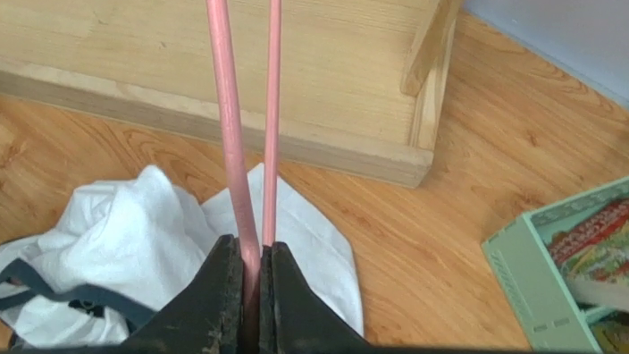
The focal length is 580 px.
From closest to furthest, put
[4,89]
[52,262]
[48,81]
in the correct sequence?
[52,262] < [48,81] < [4,89]

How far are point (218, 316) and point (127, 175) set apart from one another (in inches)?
18.46

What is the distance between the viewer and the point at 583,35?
0.59 m

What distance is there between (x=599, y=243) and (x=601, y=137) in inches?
6.07

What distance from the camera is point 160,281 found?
355 millimetres

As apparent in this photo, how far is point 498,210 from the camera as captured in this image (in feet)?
1.80

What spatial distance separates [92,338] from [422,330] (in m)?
0.27

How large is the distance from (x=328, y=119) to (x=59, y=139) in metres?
0.26

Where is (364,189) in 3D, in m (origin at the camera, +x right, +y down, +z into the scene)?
(0.045, 0.011, 0.546)

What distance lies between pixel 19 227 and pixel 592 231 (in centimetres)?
50.3

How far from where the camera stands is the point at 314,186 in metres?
0.54

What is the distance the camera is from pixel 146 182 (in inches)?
14.30

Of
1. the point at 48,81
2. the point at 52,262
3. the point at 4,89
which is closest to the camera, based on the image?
the point at 52,262

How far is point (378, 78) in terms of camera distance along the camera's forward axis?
58.7cm

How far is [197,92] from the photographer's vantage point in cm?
56.2

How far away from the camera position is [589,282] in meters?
0.43

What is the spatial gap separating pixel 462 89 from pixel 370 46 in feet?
0.33

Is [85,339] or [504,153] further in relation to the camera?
[504,153]

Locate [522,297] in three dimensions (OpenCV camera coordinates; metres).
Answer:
(0.170, 0.100, 0.493)

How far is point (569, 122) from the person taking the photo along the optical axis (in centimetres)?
59.3

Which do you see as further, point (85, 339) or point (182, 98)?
point (182, 98)

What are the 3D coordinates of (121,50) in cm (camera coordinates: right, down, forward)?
(-19.8, -12.9, 57.2)

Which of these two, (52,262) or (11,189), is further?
(11,189)
